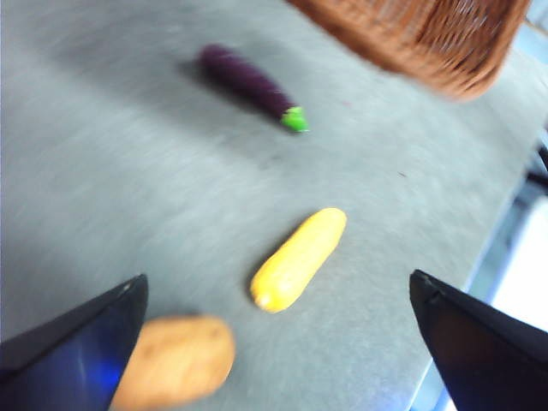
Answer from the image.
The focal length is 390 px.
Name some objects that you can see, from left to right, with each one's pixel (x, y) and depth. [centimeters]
- purple eggplant: [220, 62]; 48.9 cm
- yellow squash: [281, 280]; 33.3 cm
- brown wicker basket: [457, 48]; 31.6 cm

